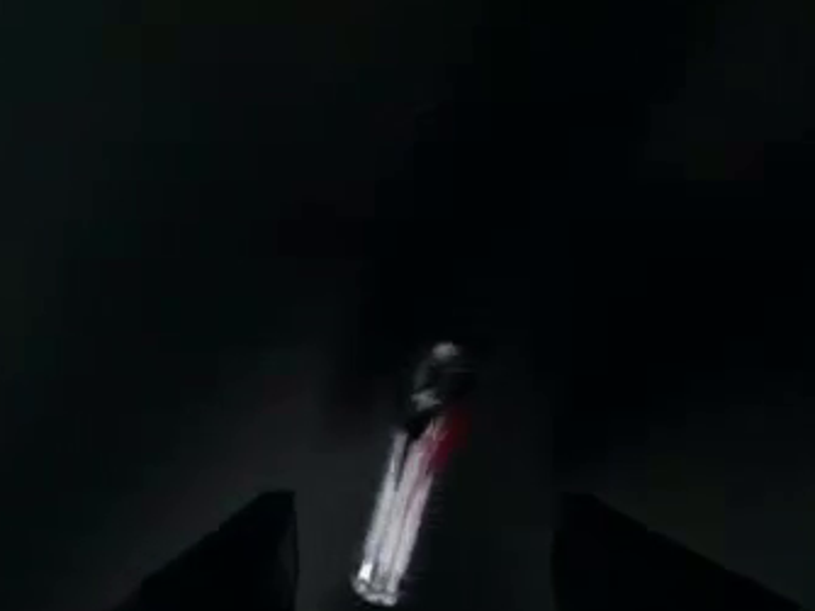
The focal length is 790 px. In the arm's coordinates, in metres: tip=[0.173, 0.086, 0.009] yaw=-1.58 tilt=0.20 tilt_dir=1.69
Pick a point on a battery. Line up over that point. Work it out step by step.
Battery: at (409, 497)
Where the gripper would land: (425, 482)
Gap right in the image ≈ -0.002 m
Gap up in the image ≈ -0.002 m
Image right, in the arm's axes = (cos(yaw), sin(yaw)) = (cos(-1.58), sin(-1.58)) = (-0.009, -1.000)
Image up, in the arm's axes = (-sin(yaw), cos(yaw)) = (1.000, -0.009)
Move = gap right × image right + gap up × image up = -0.002 × (-0.009, -1.000) + (-0.002) × (1.000, -0.009) = (-0.002, 0.002) m
Goal = tip + move = (0.173, 0.086) + (-0.002, 0.002) = (0.171, 0.088) m
Length of the move = √((-0.002)² + 0.002²) = 0.003 m
Lined up before moving (within 0.02 m)? 0.003 < 0.02, so yes
